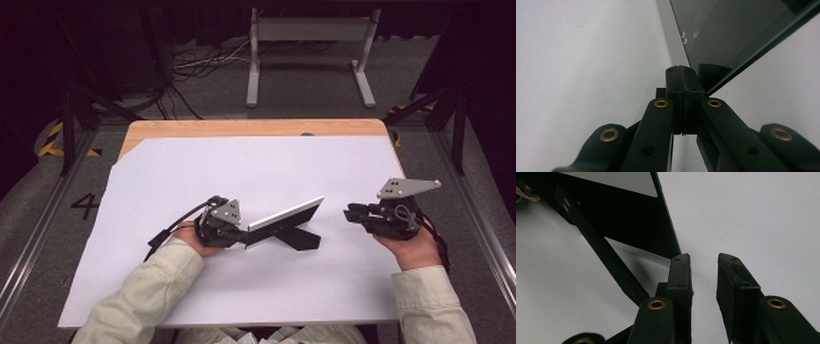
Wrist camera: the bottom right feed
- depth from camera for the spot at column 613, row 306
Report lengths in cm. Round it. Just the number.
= 23
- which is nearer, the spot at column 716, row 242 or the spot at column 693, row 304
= spot at column 693, row 304
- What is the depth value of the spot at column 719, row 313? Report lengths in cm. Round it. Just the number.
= 21
